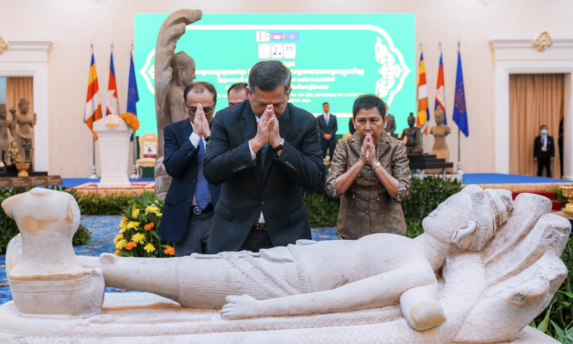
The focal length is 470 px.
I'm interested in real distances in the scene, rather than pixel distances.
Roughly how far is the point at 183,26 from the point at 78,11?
329 inches

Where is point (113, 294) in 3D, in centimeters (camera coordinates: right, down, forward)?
(-66, 46, 181)

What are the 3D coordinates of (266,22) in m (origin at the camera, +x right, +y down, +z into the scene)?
(-0.47, -3.46, 10.98)

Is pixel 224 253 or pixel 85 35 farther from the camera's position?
pixel 85 35

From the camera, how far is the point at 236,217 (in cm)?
182

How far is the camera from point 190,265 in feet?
4.92

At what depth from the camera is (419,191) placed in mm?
5148

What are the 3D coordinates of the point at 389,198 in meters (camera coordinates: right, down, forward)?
(0.49, 0.13, 2.23)

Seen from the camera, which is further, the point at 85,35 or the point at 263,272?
the point at 85,35

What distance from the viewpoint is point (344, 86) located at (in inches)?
432

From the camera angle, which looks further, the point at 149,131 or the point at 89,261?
the point at 149,131

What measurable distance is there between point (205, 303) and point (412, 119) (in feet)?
26.2

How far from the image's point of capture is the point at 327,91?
10.9m

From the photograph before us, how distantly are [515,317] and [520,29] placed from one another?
12.1m

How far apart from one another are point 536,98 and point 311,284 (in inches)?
525

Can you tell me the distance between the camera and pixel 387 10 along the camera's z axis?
1162 centimetres

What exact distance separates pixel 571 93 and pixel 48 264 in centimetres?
1311

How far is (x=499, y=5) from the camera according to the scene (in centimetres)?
1173

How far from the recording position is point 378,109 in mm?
2100

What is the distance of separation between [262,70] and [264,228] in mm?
619

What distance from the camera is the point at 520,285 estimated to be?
1397mm
